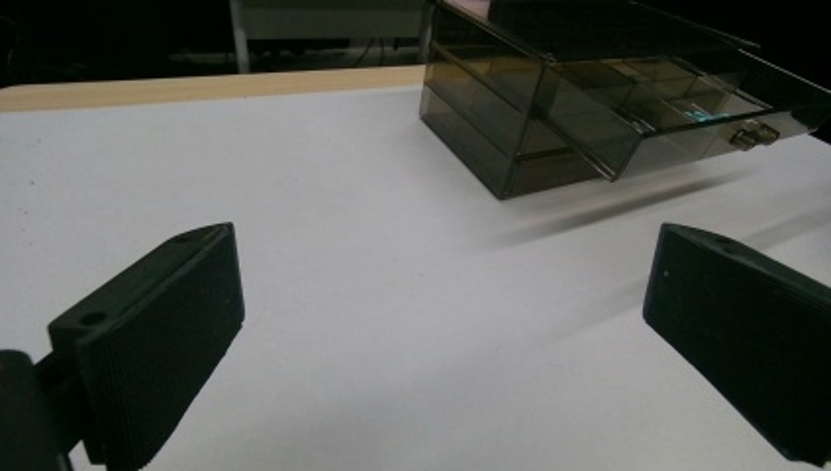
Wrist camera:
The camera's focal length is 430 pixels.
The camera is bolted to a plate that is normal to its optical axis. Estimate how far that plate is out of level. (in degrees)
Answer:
48
